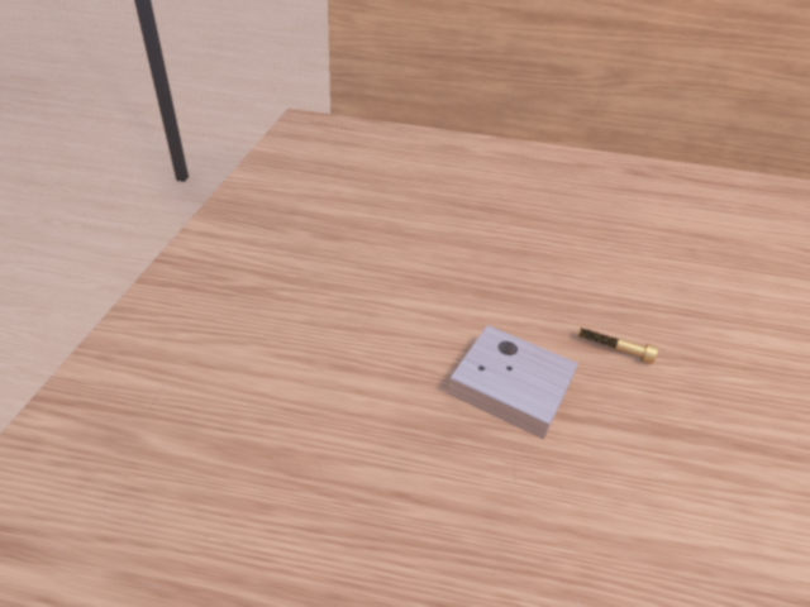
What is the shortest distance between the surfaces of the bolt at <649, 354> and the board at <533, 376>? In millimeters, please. 34 millimetres
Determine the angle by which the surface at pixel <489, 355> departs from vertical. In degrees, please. 90 degrees
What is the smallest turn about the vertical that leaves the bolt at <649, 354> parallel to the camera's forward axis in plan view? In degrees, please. 70 degrees
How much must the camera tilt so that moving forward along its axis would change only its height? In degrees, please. 49 degrees
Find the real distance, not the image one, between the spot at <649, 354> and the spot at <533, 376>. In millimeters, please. 86 millimetres
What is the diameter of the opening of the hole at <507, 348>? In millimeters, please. 13 millimetres
